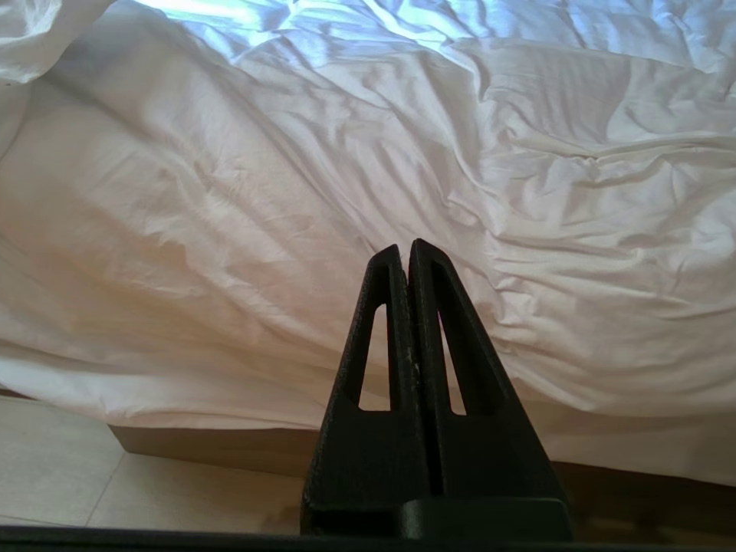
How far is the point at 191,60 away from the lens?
18.82 inches

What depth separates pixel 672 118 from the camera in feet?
1.72

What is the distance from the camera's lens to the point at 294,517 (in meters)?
0.79

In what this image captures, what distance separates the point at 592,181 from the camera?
1.390 ft

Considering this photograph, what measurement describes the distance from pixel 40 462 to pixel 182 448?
26.1 centimetres

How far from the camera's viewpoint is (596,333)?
374mm

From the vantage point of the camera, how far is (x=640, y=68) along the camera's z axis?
630 mm

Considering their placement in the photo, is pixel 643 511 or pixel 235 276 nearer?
pixel 235 276

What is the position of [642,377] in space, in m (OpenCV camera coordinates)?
(0.206, 0.077, 0.378)

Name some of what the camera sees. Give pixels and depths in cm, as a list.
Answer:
- overhanging duvet (254, 230): 40.7 cm

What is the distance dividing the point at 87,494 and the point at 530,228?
2.679ft

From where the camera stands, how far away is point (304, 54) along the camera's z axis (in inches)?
25.02

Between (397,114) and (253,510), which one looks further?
(253,510)

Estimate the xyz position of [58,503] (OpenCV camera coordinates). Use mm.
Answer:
(-503, 370, 799)

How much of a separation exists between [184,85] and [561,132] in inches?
14.18

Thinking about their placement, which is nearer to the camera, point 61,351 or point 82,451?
point 61,351

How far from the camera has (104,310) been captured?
464mm

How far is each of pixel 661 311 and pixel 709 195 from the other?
125mm
